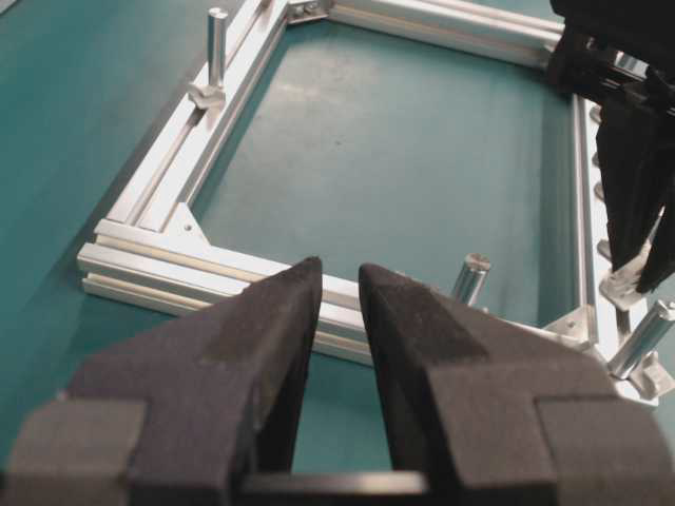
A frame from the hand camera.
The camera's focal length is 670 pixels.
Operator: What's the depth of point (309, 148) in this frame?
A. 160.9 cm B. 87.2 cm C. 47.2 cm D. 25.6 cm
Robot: C
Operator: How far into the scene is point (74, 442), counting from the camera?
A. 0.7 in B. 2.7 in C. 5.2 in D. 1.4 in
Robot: B
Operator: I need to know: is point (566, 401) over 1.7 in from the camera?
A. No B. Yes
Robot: B
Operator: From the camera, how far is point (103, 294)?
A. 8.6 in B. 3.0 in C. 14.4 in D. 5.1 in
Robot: C
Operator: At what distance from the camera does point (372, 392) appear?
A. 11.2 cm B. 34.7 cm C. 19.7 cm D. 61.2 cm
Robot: B
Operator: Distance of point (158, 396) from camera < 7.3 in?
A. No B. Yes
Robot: B
